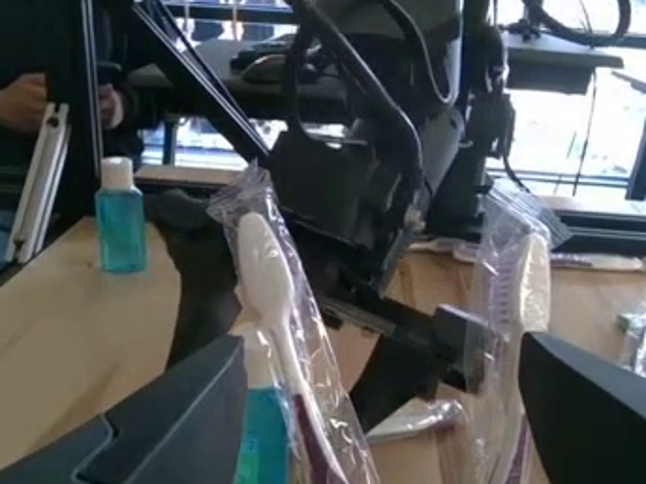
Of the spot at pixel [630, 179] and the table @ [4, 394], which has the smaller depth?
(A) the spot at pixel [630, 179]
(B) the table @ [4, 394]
(B) the table @ [4, 394]
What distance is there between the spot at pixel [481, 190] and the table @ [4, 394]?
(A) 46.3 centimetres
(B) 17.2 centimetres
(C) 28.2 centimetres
(A) 46.3 centimetres
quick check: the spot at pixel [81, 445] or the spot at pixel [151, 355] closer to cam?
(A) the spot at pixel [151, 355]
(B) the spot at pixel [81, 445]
(B) the spot at pixel [81, 445]
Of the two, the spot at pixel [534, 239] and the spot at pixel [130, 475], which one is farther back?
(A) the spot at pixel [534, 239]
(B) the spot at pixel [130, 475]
(A) the spot at pixel [534, 239]
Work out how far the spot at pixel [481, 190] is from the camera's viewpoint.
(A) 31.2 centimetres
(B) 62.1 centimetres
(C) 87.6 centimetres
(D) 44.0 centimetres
(B) 62.1 centimetres
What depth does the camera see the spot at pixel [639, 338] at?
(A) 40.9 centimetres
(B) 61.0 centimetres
(A) 40.9 centimetres
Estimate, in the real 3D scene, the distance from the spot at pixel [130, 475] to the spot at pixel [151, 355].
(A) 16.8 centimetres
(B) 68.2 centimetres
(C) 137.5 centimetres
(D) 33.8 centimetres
(D) 33.8 centimetres
